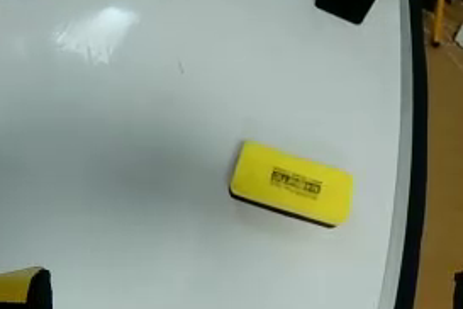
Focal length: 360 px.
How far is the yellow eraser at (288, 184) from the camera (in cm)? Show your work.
True size: about 10.6 cm
Edge pixels: (236, 167), (349, 204)
Size in pixels = sqrt((349 - 236)^2 + (204 - 167)^2) = 119 px
Depth = focal length * true size / size in pixels = 360 * 10.6 / 119 = 32.1 cm
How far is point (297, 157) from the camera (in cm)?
32.3
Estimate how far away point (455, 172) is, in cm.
133.9
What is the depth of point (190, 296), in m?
0.270
